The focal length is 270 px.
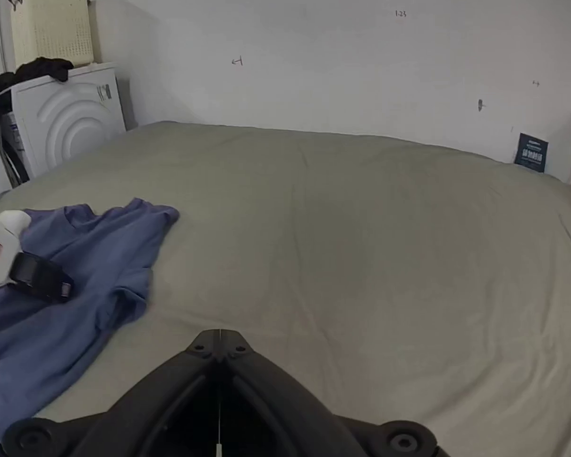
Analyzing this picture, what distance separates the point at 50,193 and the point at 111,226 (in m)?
0.341

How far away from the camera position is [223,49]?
91.5 cm

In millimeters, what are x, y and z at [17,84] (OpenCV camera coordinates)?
(-871, -496, 487)

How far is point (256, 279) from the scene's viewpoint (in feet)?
1.050

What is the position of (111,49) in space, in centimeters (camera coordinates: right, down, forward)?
(-85.3, -94.5, 97.8)

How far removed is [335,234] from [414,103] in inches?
30.56

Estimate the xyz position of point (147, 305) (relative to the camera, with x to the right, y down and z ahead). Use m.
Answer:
(-0.154, 0.091, 0.271)

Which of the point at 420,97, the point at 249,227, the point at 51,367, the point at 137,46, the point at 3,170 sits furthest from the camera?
the point at 137,46

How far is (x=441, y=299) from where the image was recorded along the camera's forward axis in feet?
0.978

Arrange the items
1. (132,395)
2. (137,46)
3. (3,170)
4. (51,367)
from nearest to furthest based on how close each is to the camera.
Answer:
(132,395), (51,367), (3,170), (137,46)

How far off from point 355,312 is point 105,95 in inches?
49.92

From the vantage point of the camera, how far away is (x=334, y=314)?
28.2 cm

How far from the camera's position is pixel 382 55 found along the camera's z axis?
806mm

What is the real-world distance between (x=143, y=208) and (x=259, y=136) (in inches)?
20.11

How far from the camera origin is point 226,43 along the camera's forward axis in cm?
89.7

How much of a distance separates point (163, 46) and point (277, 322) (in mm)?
1255

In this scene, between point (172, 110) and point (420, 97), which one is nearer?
point (420, 97)

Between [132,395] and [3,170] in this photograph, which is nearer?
[132,395]

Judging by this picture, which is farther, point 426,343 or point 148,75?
point 148,75

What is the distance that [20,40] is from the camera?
0.569m

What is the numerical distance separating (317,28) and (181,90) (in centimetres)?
65.8

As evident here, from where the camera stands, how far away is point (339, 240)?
388mm

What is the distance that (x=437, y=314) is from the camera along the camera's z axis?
0.919 ft
